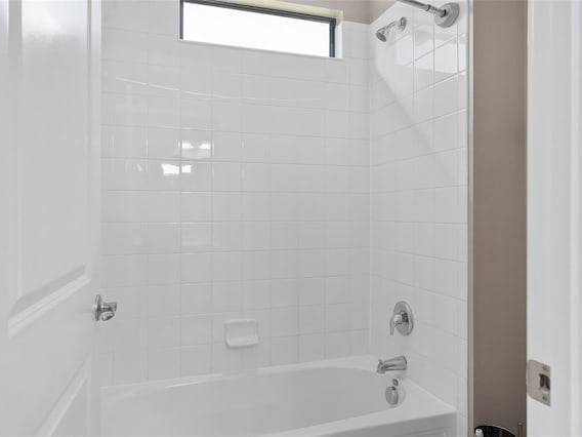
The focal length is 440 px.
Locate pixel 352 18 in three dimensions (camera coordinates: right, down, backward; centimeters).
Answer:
(33, -106, -232)

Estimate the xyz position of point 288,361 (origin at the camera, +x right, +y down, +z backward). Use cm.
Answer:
(-1, 73, -225)

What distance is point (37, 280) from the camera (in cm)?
64

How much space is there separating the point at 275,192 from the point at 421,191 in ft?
2.35

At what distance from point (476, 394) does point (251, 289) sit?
1095 mm

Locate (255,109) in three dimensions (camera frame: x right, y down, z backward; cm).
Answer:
(-17, -54, -218)

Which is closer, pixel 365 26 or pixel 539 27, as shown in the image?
pixel 539 27

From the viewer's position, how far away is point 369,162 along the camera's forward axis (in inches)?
93.0

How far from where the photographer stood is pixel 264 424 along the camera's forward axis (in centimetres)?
212

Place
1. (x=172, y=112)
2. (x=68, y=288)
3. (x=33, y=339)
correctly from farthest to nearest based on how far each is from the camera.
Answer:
(x=172, y=112) > (x=68, y=288) > (x=33, y=339)

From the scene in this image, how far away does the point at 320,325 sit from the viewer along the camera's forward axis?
90.3 inches

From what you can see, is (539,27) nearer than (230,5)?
Yes

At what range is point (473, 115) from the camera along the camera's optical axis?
1.58 m

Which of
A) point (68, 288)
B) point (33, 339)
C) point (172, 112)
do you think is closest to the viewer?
point (33, 339)

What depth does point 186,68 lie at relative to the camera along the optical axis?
2078 mm

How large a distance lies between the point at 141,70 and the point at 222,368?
1.46 metres

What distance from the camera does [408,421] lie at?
63.5 inches

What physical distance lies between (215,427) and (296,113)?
5.13 ft

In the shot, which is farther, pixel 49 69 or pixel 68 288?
pixel 68 288

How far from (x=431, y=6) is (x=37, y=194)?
1.61m

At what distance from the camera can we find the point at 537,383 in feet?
1.63

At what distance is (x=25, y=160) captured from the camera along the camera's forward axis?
1.92 feet

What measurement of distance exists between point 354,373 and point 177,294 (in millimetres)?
957
